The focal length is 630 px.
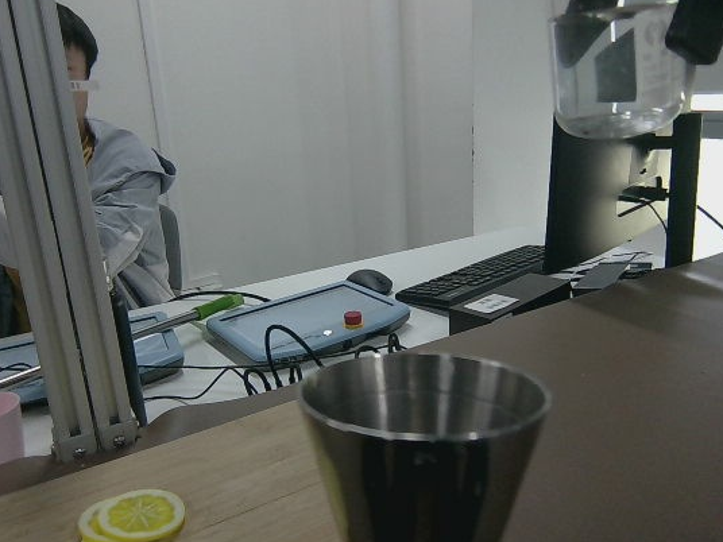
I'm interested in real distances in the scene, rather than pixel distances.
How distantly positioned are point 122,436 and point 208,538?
17.9 cm

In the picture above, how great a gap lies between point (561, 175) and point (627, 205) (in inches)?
9.18

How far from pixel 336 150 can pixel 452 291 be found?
1.776m

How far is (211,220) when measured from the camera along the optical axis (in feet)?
8.530

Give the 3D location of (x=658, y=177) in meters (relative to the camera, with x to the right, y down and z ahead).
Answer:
(0.518, -0.163, 1.092)

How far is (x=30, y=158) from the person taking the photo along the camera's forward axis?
475mm

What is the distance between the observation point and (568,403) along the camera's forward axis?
592 millimetres

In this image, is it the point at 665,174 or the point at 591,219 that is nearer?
the point at 591,219

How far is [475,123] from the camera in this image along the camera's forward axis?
2307mm

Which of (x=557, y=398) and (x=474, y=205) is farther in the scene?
(x=474, y=205)

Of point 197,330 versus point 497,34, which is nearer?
point 197,330

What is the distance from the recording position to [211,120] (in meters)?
2.513

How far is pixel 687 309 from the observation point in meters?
0.805

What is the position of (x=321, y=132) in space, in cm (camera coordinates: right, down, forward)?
(-17.5, -60.8, 276.8)

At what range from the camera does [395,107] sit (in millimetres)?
2554

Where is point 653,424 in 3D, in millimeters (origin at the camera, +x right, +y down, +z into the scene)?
(257, 135, 549)

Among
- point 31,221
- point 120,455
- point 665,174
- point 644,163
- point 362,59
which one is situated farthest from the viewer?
point 362,59

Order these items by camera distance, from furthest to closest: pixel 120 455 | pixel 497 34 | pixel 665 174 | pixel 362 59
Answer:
1. pixel 362 59
2. pixel 497 34
3. pixel 665 174
4. pixel 120 455

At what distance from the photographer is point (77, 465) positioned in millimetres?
527

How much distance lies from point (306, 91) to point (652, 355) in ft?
7.385

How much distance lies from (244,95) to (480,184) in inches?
40.09

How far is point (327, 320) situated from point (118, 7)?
1.778 meters

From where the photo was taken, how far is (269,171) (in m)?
2.686
